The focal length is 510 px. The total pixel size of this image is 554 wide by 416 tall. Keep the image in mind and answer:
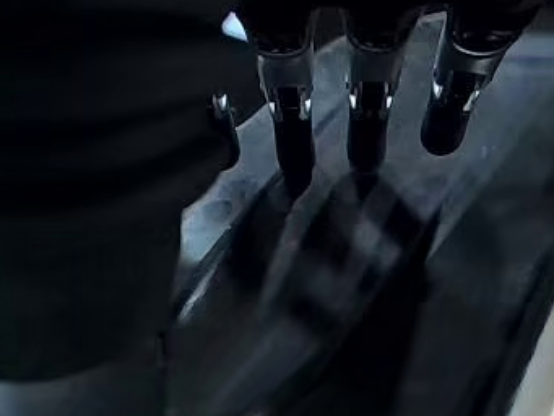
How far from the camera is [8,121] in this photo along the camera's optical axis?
2.25 inches

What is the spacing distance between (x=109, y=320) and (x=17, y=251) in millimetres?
16

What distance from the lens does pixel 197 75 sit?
0.065 m

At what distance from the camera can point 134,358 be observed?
0.078 metres

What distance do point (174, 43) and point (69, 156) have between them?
0.057 ft

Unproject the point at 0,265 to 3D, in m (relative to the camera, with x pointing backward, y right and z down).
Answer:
(-0.065, -0.033, 0.007)

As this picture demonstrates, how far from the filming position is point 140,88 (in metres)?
0.060

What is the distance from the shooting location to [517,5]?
0.299 feet

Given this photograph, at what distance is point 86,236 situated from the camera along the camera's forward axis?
0.214 ft

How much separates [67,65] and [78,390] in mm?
47

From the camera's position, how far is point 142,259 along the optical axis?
0.235ft

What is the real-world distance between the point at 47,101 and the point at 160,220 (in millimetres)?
20

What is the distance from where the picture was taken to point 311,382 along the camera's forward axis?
16.7 centimetres

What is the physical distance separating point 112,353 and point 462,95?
0.112 m

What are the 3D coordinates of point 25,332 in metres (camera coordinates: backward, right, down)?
(-0.071, -0.033, 0.017)

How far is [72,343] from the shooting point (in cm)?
7.3

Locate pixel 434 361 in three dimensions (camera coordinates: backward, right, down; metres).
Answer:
(-0.159, 0.052, 0.050)
